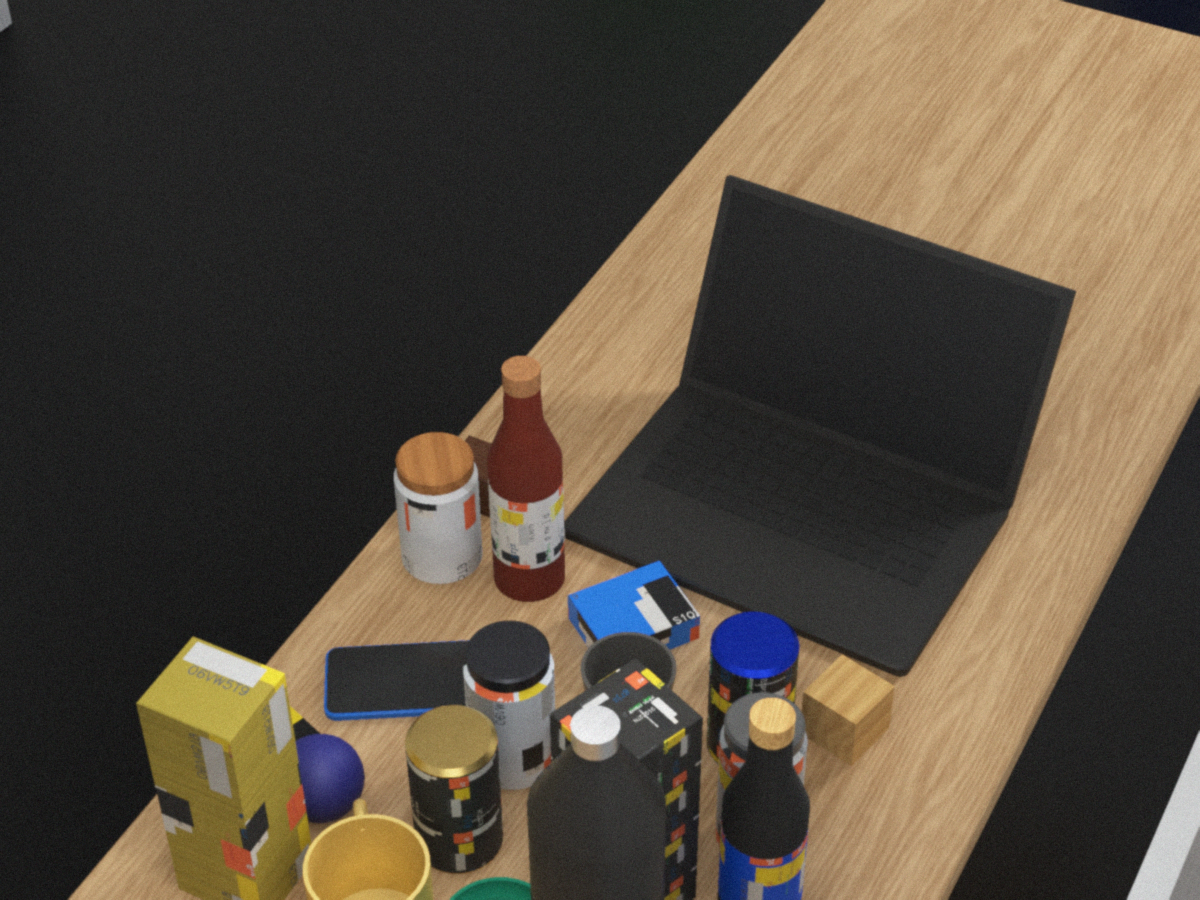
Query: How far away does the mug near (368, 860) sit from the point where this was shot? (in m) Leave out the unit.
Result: 1.61
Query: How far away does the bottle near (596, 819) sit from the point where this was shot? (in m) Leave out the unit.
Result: 1.37
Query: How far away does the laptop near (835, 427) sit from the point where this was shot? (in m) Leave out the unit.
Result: 1.97
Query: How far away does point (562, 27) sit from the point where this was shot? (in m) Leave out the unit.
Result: 3.85
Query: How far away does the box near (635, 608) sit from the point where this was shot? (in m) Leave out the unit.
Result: 1.80
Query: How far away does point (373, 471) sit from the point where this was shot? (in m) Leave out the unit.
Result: 3.04
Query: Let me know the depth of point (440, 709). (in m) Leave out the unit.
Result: 1.61
